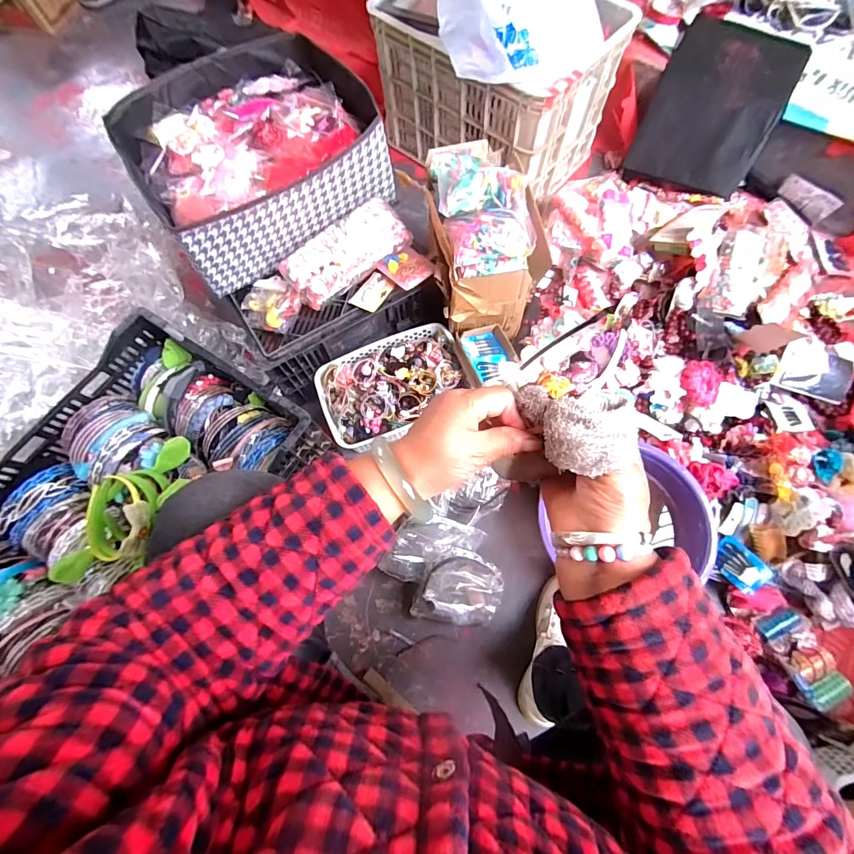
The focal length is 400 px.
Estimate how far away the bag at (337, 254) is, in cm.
73.3
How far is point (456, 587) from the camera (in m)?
0.689
